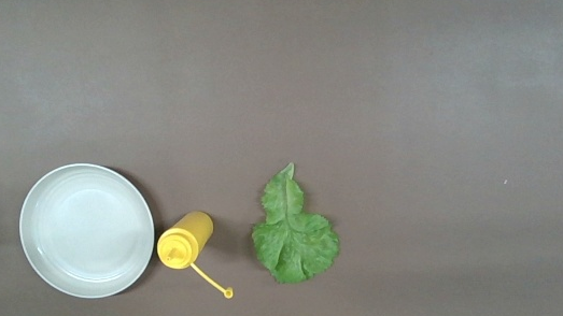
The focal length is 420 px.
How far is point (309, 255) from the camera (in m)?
0.59
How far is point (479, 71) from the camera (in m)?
0.57
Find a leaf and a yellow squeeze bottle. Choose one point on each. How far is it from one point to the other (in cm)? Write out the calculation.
Leaf: pixel (296, 241), depth ≈ 59.0 cm
Yellow squeeze bottle: pixel (181, 243), depth ≈ 46.1 cm
Offset across the image ≈ 14.2 cm
Depth offset = 59.0 - 46.1 = 12.9 cm
Straight-line distance = √(offset across the image² + depth offset²) = √(14.2² + 12.9²) = 19.2 cm
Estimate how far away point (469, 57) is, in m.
0.56
